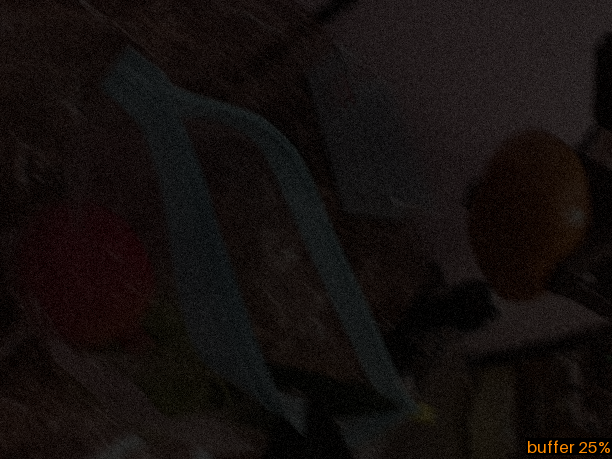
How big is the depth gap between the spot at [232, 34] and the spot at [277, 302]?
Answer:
about 8.6 centimeters
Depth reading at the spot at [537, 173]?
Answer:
about 8.6 centimeters
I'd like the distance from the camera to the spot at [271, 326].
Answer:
about 31.4 centimeters
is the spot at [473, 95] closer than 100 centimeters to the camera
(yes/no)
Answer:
yes
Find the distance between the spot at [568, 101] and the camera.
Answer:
about 49.5 centimeters
